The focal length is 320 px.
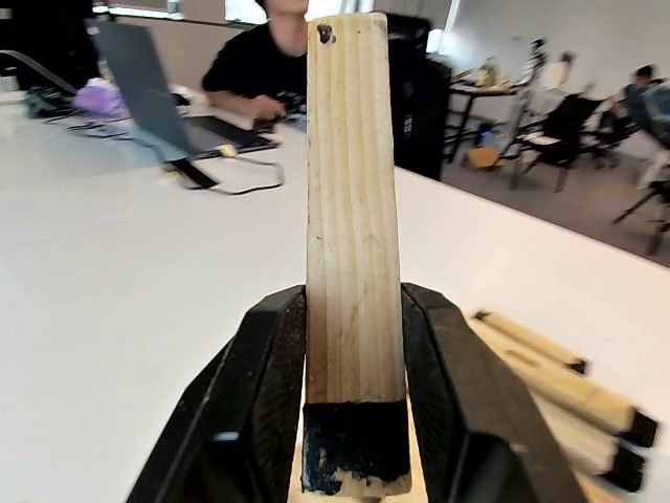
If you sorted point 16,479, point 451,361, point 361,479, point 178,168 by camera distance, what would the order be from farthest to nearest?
1. point 178,168
2. point 16,479
3. point 361,479
4. point 451,361

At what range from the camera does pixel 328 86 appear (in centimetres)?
10.4

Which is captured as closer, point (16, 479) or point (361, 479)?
point (361, 479)

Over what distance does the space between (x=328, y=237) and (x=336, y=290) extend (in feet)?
0.054

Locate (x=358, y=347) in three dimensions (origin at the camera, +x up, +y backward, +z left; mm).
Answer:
(-21, -89, -4)

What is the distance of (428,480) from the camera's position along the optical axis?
65 mm

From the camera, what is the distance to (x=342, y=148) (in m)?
0.101

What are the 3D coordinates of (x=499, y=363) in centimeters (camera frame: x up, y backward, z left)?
(-1.7, -6.1, -3.0)

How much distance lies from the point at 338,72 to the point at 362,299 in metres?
0.075

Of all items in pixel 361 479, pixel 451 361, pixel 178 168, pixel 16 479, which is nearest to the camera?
pixel 451 361

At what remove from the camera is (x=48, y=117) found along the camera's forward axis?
865 mm

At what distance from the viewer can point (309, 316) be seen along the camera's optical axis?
92 mm

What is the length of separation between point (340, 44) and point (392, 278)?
8.0cm

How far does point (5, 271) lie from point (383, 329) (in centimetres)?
50.0

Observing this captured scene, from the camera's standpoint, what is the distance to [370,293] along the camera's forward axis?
9.2 cm

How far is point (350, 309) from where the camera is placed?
0.091m

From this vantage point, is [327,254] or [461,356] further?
[327,254]

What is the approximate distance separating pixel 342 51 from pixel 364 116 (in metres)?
0.024

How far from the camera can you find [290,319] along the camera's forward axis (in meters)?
0.079

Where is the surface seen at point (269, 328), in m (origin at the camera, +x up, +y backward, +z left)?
(-0.013, -0.070, 0.017)

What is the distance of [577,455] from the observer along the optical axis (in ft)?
0.837

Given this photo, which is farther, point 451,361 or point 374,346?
point 374,346
